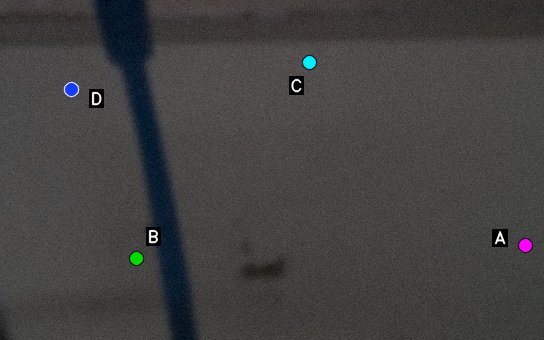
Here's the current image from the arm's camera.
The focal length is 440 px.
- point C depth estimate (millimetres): 297
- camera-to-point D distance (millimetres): 249
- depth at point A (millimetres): 268
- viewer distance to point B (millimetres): 213
